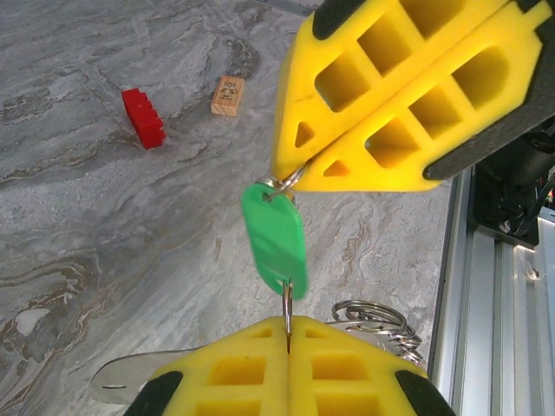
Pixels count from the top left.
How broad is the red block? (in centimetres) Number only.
3
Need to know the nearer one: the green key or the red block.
green key
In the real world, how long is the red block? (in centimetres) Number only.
7
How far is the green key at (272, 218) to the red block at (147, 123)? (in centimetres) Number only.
29
